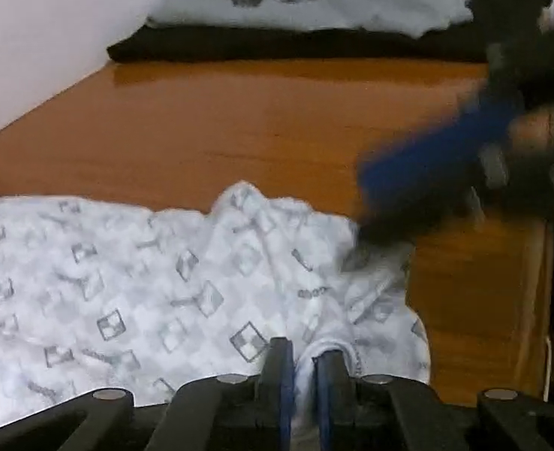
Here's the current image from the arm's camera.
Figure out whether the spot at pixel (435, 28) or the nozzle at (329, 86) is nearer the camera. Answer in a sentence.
I'd need a view that shows the nozzle, and this one doesn't.
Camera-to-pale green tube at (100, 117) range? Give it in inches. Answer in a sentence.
No pale green tube in view, so I can't say.
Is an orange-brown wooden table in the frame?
yes
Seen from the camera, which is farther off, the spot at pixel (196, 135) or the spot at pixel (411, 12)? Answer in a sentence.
The spot at pixel (411, 12) lies farther out.
